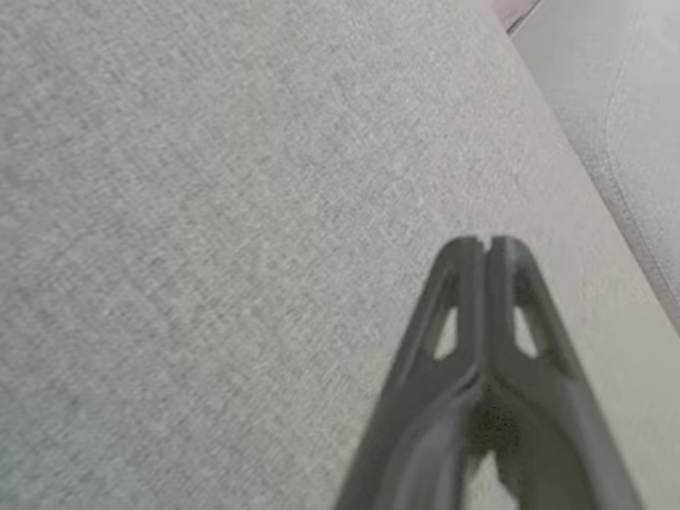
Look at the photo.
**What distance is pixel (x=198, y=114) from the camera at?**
Around 18.7 cm.

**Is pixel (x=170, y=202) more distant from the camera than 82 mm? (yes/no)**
Yes.

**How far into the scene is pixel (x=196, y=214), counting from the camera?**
Around 17.6 cm.

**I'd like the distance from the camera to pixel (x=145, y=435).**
Around 15.4 cm.

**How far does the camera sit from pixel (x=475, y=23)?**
Around 35.5 cm.

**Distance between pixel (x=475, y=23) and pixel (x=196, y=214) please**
Around 22.8 cm.

